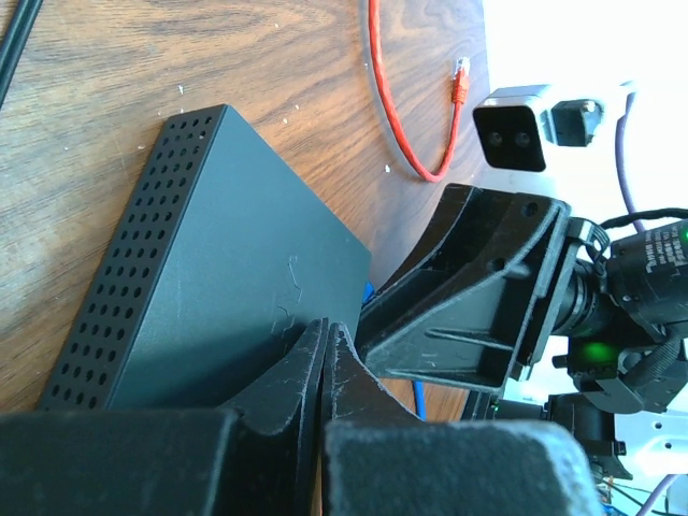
Let me know the depth of the spot at pixel (x=142, y=360). (in cm) Reply in plain English.
9.0 cm, roughly.
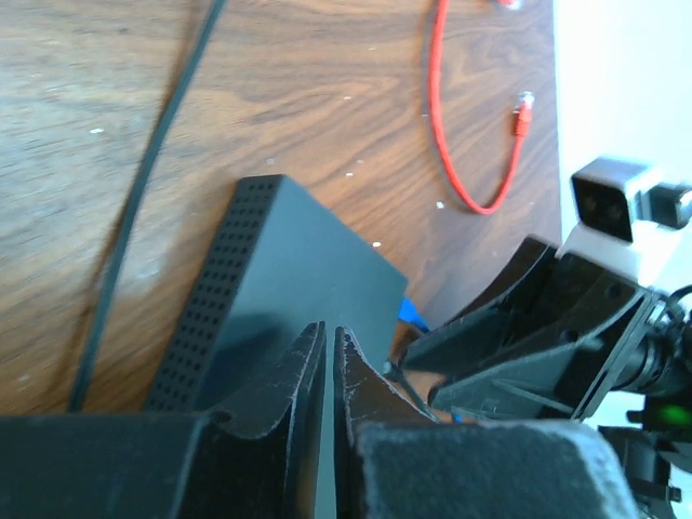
Let me know the depth of the spot at pixel (x=294, y=231). (in cm) Reply in plain English.
15.1 cm, roughly.
